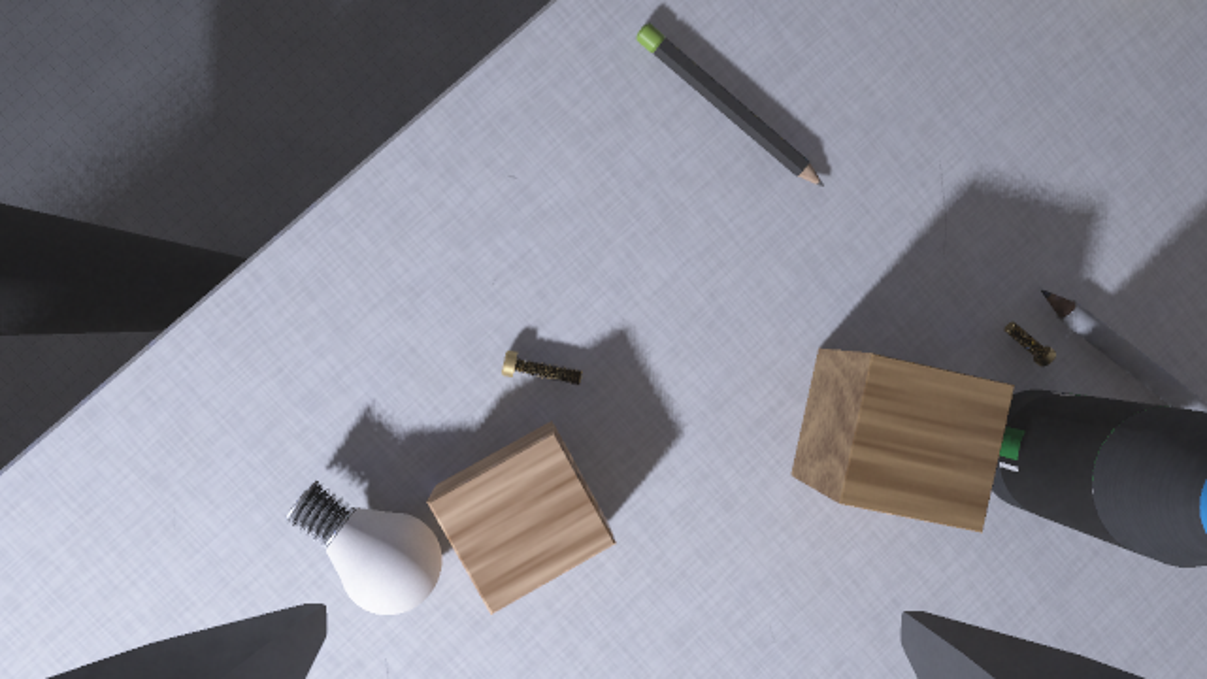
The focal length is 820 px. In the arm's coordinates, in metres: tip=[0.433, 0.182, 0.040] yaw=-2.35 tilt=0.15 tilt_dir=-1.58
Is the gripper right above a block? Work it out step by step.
Block: pixel (521, 517)
Going straight down, the gripper lands at: (576, 494)
Error right in the picture ≈ -0.018 m
Error up in the picture ≈ -0.008 m
Picture right, in the arm's axes = (cos(yaw), sin(yaw)) = (cos(-2.35), sin(-2.35)) = (-0.703, -0.711)
Picture up, in the arm's axes = (-sin(yaw), cos(yaw)) = (0.711, -0.703)
Move = error right * picture right + error up * picture up = -0.018 * (-0.703, -0.711) + (-0.008) * (0.711, -0.703) = (0.007, 0.018) m
New position = tip + move = (0.433, 0.182) + (0.007, 0.018) = (0.440, 0.200) m
Length of the move = sqrt(0.007^2 + 0.018^2) = 0.019 m
Lined up (within 0.02 m)? 0.019 < 0.02, so yes
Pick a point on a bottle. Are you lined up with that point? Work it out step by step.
Bottle: pixel (1109, 470)
Going straight down, the gripper lands at: (576, 494)
Error right in the picture ≈ 0.156 m
Error up in the picture ≈ 0.014 m
Picture right, in the arm's axes = (cos(yaw), sin(yaw)) = (cos(-2.35), sin(-2.35)) = (-0.703, -0.711)
Picture up, in the arm's axes = (-sin(yaw), cos(yaw)) = (0.711, -0.703)
Move = error right * picture right + error up * picture up = 0.156 * (-0.703, -0.711) + 0.014 * (0.711, -0.703) = (-0.100, -0.121) m
New position = tip + move = (0.433, 0.182) + (-0.100, -0.121) = (0.333, 0.061) m
Length of the move = sqrt((-0.100)^2 + (-0.121)^2) = 0.157 m
Lined up (within 0.02 m)? 0.157 >= 0.02, so no
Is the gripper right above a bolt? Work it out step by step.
Bolt: pixel (538, 370)
Going straight down, the gripper lands at: (576, 494)
Error right in the picture ≈ -0.012 m
Error up in the picture ≈ 0.040 m
Picture right, in the arm's axes = (cos(yaw), sin(yaw)) = (cos(-2.35), sin(-2.35)) = (-0.703, -0.711)
Picture up, in the arm's axes = (-sin(yaw), cos(yaw)) = (0.711, -0.703)
Move = error right * picture right + error up * picture up = -0.012 * (-0.703, -0.711) + 0.040 * (0.711, -0.703) = (0.037, -0.020) m
New position = tip + move = (0.433, 0.182) + (0.037, -0.020) = (0.470, 0.162) m
Length of the move = sqrt(0.037^2 + (-0.020)^2) = 0.042 m
Lined up (within 0.02 m)? 0.042 >= 0.02, so no
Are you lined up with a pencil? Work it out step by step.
Pencil: pixel (727, 102)
Going straight down, the gripper lands at: (576, 494)
Error right in the picture ≈ 0.055 m
Error up in the picture ≈ 0.136 m
Picture right, in the arm's axes = (cos(yaw), sin(yaw)) = (cos(-2.35), sin(-2.35)) = (-0.703, -0.711)
Picture up, in the arm's axes = (-sin(yaw), cos(yaw)) = (0.711, -0.703)
Move = error right * picture right + error up * picture up = 0.055 * (-0.703, -0.711) + 0.136 * (0.711, -0.703) = (0.058, -0.135) m
New position = tip + move = (0.433, 0.182) + (0.058, -0.135) = (0.491, 0.047) m
Length of the move = sqrt(0.058^2 + (-0.135)^2) = 0.147 m
Lined up (within 0.02 m)? 0.147 >= 0.02, so no
